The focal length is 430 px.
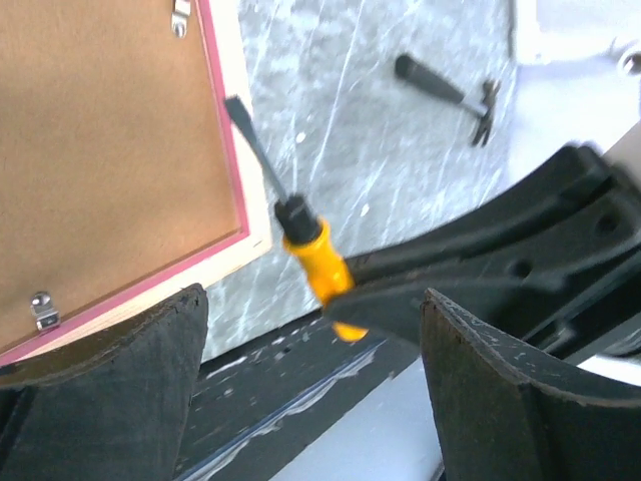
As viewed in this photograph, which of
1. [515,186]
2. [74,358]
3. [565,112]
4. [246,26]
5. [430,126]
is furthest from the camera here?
[565,112]

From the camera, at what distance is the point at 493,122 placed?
59.7 cm

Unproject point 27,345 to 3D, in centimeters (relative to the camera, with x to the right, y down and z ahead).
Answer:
(-11.6, 4.2, 17.2)

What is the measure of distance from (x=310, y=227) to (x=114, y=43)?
0.367 feet

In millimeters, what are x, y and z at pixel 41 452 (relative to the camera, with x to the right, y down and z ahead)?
(-41, 31, 63)

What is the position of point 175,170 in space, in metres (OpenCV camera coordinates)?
(-0.070, -0.034, 0.212)

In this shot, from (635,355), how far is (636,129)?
0.099 metres

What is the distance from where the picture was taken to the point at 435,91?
41.7cm

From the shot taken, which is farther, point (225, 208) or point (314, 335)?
point (314, 335)

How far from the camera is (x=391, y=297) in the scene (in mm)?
180

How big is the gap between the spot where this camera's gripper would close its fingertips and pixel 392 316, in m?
0.054

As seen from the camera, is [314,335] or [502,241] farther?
[314,335]

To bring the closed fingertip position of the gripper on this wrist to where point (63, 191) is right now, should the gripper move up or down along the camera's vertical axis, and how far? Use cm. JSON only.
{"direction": "up", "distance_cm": 3.8}

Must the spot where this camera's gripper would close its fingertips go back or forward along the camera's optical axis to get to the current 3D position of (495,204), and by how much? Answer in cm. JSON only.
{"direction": "forward", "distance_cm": 3.5}

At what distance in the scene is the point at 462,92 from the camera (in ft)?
1.491

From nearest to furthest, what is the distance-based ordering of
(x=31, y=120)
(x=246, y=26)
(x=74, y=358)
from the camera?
1. (x=74, y=358)
2. (x=31, y=120)
3. (x=246, y=26)

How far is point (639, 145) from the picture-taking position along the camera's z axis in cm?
16.9

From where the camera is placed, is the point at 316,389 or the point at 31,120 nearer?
the point at 31,120

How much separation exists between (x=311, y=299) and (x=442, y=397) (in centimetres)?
23.1

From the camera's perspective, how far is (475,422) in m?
0.090

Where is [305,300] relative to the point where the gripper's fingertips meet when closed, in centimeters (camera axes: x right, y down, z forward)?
(-0.8, 2.8, 18.6)

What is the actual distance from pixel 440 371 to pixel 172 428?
0.242ft

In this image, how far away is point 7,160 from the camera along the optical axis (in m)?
0.157

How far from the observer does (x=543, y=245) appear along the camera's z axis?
16.0cm

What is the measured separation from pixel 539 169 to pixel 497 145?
0.498 meters

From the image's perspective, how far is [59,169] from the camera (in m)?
0.171

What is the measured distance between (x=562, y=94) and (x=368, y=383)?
22.01 inches
